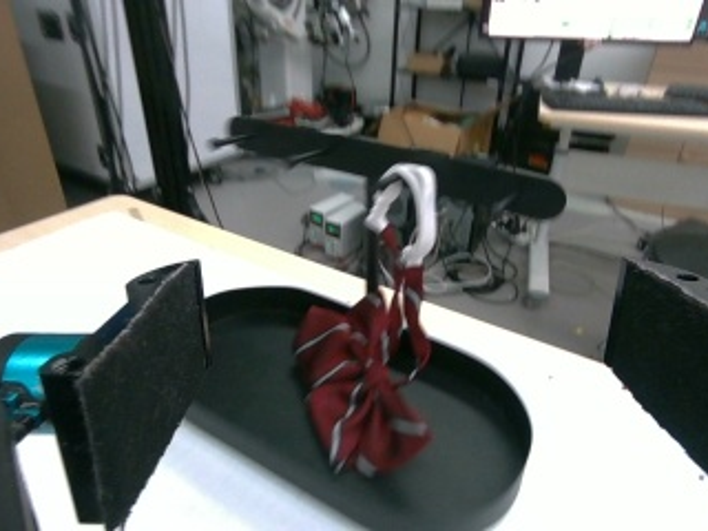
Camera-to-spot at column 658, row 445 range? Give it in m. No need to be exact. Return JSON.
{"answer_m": 0.34}
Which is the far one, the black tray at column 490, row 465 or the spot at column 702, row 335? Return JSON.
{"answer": "black tray at column 490, row 465"}
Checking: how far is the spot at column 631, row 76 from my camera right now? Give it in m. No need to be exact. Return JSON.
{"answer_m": 2.17}
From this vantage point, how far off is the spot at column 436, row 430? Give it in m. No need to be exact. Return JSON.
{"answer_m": 0.35}
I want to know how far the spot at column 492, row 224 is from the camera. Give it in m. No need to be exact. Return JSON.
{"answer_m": 2.09}
